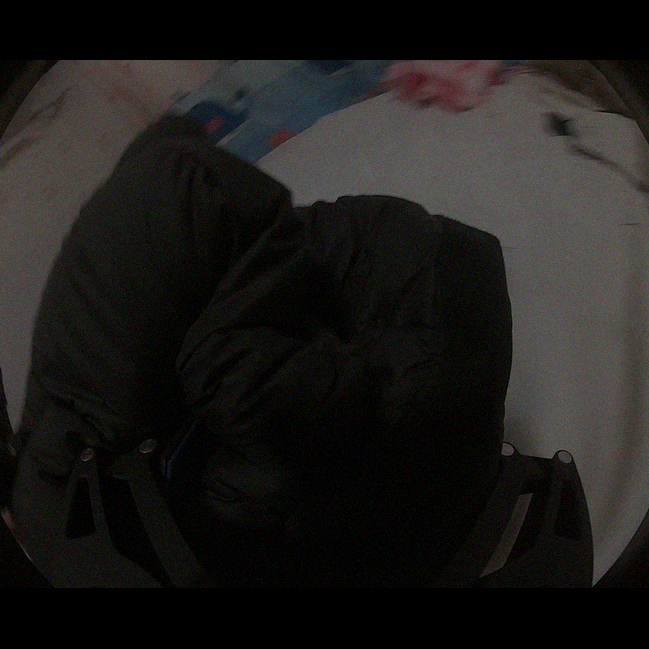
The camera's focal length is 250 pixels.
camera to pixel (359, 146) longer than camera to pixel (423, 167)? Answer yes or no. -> Yes.
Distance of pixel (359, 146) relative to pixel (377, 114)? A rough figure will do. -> The distance is about 18 centimetres.
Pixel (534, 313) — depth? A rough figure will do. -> Estimated at 12 centimetres.
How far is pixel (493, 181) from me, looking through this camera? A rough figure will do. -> Pixel (493, 181) sits about 20 centimetres away.
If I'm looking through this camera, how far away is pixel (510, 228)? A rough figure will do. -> Roughly 16 centimetres from the viewpoint.
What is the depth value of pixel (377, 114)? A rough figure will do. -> Roughly 47 centimetres from the viewpoint.
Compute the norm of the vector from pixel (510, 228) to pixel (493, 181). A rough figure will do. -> 9 centimetres or so.
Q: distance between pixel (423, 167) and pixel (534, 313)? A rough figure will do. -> I'd say 27 centimetres.
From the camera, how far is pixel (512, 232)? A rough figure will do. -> Close to 16 centimetres.
